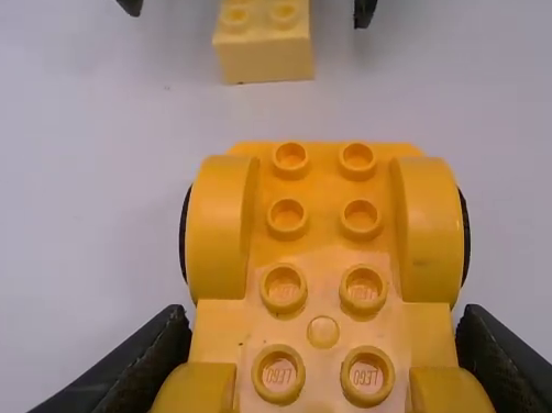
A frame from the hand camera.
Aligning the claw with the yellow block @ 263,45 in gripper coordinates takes 1.8 cm to the left and 4.9 cm up.
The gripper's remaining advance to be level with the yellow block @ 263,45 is 7.8 cm.
